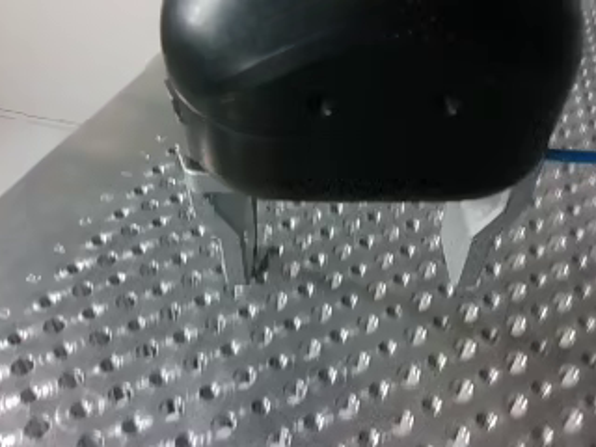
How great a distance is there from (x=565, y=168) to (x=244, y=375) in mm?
228

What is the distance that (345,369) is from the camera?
21.8cm

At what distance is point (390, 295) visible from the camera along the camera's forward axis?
0.816ft

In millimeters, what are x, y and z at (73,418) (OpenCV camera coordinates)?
(-78, 68, 198)

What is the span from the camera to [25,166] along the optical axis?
1484 mm

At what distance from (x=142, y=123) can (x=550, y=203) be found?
238mm

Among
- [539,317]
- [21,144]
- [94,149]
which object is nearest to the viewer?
[539,317]

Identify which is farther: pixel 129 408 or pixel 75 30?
pixel 75 30

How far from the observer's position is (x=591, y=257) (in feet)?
0.891

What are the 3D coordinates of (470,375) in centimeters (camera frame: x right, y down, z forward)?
(6.7, 5.9, 21.9)

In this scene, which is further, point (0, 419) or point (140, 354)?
point (140, 354)

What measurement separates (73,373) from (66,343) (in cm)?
1.5

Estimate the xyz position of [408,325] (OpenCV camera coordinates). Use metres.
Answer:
(0.047, 0.043, 0.236)

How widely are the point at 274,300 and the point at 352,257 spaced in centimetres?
4.5

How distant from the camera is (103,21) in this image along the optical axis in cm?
138.1

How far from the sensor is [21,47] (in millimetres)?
1487

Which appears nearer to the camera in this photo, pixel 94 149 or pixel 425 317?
pixel 425 317

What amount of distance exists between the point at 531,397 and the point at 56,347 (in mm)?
183

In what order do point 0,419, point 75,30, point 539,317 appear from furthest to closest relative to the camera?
point 75,30, point 539,317, point 0,419

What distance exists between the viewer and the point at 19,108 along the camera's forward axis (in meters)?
1.624

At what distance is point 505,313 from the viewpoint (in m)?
0.243

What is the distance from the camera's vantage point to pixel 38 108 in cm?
160.7

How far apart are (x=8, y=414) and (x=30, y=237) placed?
0.309 feet
